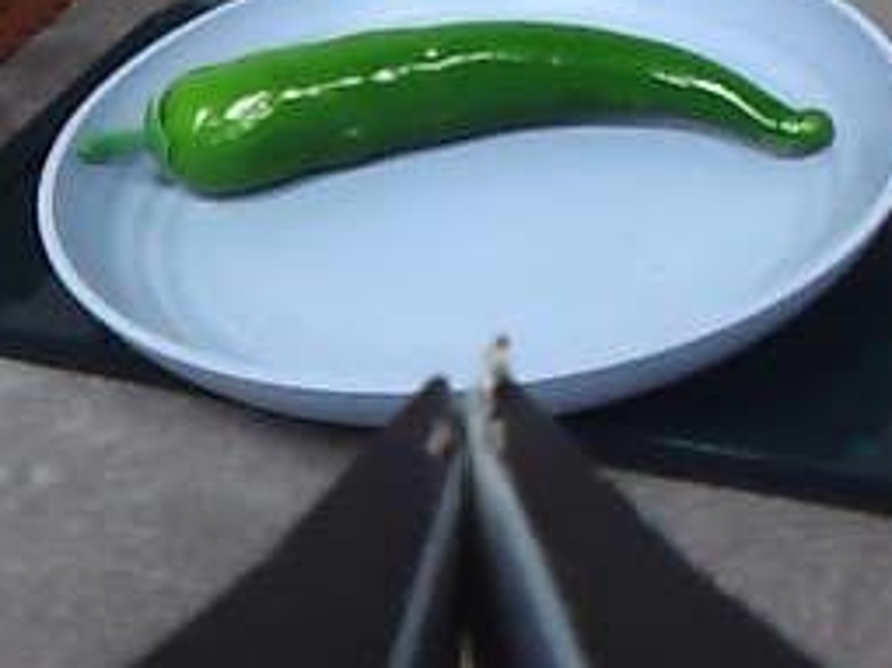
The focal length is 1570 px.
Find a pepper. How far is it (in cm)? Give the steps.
Position in the image: (274, 117)
Opposite edges: (146, 121), (750, 80)
Size in pixels = sqrt((750 - 146)^2 + (121 - 80)^2) = 605 px
True size: about 14.3 cm
Depth = focal length * true size / size in pixels = 1570 * 14.3 / 605 = 37.1 cm
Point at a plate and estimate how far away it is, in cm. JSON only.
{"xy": [631, 257], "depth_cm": 34.4}
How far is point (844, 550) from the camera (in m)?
0.274
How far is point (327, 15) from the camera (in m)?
0.427
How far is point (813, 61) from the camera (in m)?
0.381
